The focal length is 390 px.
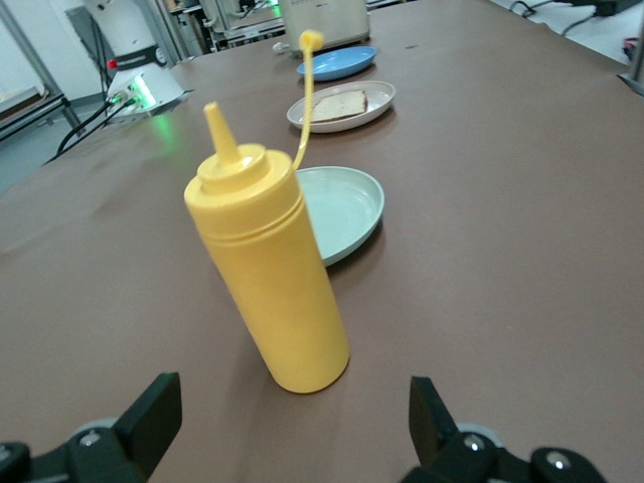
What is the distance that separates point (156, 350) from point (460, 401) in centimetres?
26.0

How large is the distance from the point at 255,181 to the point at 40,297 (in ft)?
1.378

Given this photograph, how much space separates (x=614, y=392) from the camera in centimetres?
23.4

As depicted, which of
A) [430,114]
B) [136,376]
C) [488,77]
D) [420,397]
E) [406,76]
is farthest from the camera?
[406,76]

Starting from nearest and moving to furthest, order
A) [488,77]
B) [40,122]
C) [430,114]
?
[430,114] < [488,77] < [40,122]

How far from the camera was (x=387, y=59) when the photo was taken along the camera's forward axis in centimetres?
93.8

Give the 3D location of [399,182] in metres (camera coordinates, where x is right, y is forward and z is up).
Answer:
(0.094, 0.483, 0.075)

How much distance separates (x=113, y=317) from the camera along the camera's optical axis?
40.3 cm

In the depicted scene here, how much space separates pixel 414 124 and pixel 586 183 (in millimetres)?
282

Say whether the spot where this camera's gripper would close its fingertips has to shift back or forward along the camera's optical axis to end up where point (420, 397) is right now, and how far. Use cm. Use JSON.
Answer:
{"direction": "back", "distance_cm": 3.4}

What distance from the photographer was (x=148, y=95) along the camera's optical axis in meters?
1.055

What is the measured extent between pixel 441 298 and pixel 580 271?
11.3cm

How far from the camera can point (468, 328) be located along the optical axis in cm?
29.4

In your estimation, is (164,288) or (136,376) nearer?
(136,376)

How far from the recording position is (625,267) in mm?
305

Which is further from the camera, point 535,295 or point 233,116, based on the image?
point 233,116

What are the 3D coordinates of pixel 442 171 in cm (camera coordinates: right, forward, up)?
(14.6, 48.2, 8.9)

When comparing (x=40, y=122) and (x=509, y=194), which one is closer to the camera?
(x=509, y=194)

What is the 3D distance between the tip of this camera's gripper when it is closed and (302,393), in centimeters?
12.9

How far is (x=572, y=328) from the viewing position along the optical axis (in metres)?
0.274

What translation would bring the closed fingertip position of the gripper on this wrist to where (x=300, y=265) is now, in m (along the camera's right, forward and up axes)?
(-0.003, 0.060, 0.047)

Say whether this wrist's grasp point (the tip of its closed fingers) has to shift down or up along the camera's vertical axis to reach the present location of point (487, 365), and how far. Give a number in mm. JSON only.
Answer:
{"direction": "down", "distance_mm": 25}

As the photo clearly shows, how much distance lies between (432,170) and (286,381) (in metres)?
0.330

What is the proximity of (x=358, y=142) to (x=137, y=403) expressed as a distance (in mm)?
537

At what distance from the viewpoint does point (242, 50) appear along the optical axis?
152.8 centimetres

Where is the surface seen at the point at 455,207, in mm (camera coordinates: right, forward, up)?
(140, 417, 38)

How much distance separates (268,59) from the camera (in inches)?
49.85
